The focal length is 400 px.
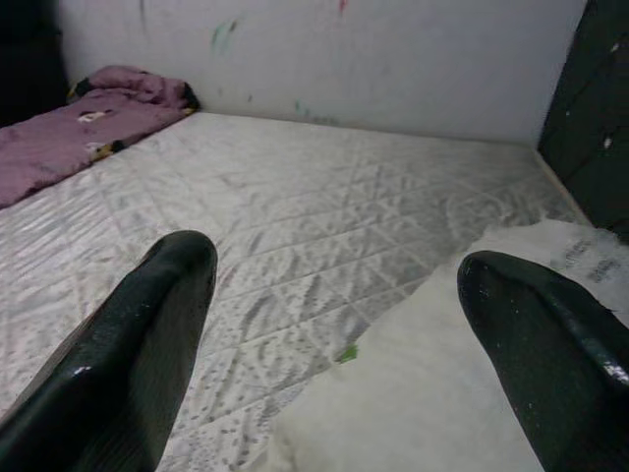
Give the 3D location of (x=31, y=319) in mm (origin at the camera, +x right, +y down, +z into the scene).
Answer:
(-437, 127, 606)

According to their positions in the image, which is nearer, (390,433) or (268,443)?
(390,433)

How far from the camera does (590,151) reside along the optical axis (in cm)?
95.5

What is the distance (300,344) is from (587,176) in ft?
2.73

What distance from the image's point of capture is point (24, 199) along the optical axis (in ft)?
3.02

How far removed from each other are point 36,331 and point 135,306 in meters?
0.66

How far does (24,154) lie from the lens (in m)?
1.08

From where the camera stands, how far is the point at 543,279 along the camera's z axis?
0.08 m

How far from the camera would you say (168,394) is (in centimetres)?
7.5

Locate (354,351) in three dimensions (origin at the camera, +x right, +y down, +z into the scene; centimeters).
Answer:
(4.2, 12.9, 44.4)

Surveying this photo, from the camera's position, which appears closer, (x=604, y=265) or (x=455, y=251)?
(x=604, y=265)

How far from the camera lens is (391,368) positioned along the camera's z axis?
39.4 centimetres

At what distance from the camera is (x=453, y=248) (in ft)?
2.68

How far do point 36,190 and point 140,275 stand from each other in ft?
3.58

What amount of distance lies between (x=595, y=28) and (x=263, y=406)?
3.964 feet

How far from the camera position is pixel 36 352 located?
55.3 centimetres

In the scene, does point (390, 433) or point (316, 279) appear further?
point (316, 279)

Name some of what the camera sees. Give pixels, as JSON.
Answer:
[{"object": "purple blanket", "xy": [68, 123]}]
